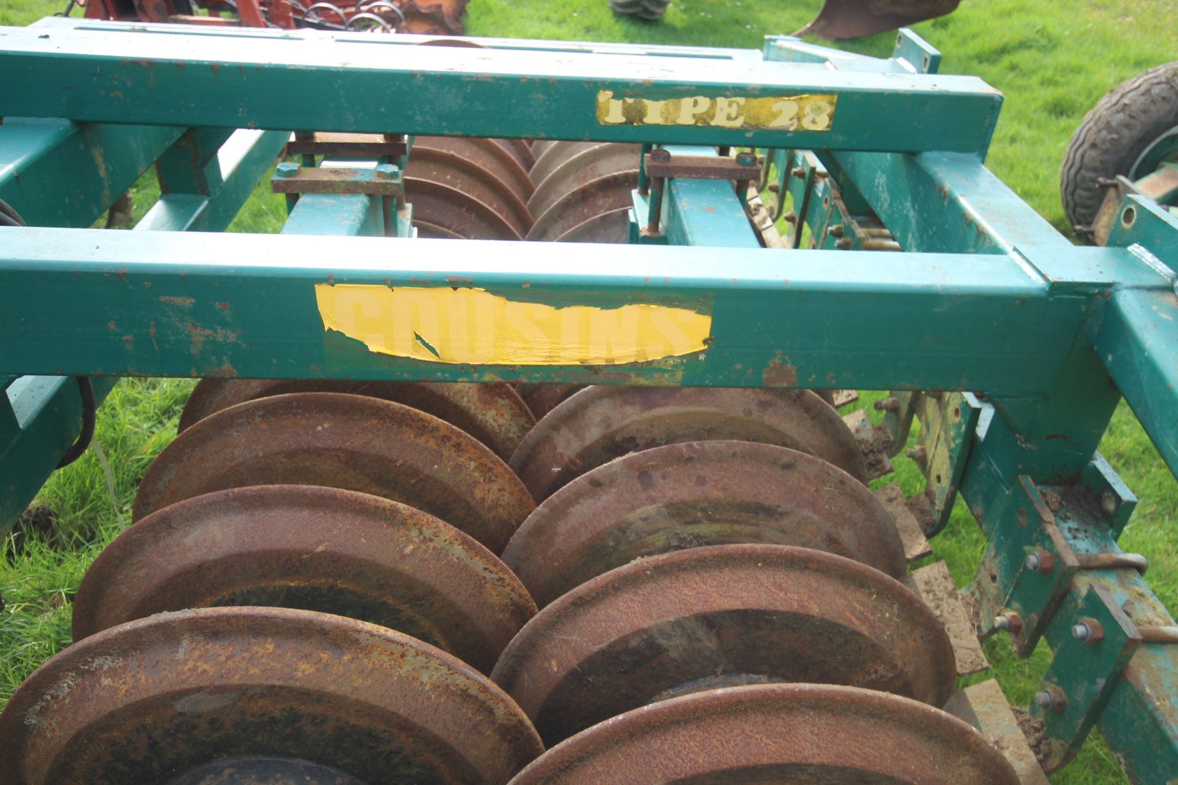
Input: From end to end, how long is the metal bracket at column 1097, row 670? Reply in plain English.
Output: The real-world length of the metal bracket at column 1097, row 670 comes to approximately 22 centimetres.
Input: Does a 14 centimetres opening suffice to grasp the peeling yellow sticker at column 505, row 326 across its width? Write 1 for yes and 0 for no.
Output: 1
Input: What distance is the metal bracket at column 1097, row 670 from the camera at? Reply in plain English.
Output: In camera coordinates, the metal bracket at column 1097, row 670 has a depth of 150 centimetres.
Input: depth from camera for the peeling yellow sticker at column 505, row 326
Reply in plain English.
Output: The peeling yellow sticker at column 505, row 326 appears at a camera distance of 144 centimetres.
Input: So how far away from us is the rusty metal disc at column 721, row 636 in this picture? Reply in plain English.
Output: The rusty metal disc at column 721, row 636 appears at a camera distance of 147 centimetres.
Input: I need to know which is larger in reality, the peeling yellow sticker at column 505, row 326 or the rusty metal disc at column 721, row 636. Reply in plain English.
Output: By real-world size, the winner out of the peeling yellow sticker at column 505, row 326 and the rusty metal disc at column 721, row 636 is the rusty metal disc.
